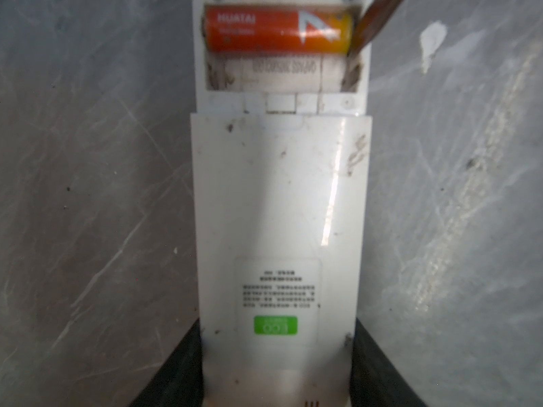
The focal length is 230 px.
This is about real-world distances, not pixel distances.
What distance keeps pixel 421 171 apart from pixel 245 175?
0.202ft

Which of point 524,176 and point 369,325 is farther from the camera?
point 369,325

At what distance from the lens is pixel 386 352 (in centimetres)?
9.4

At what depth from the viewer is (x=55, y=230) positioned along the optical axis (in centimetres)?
13.4

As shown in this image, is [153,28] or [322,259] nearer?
[322,259]

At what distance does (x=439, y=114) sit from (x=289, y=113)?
0.05 metres

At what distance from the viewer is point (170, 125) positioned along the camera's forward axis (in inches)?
4.01

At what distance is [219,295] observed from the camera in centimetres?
7.9

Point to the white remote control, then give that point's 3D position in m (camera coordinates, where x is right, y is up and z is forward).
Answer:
[278, 197], at (0.002, 0.002, 0.071)

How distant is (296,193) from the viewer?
0.232ft

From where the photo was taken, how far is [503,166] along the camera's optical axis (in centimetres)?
7.2

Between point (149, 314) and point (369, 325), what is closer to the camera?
point (369, 325)

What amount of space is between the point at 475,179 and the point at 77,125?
6.79 inches

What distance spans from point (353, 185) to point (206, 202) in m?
0.05

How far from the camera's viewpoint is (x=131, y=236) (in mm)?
119

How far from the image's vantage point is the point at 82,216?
4.96 inches

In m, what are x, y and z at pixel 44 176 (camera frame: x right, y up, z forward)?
(-0.125, 0.014, 0.128)

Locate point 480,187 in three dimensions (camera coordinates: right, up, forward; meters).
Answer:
(0.070, 0.005, 0.075)
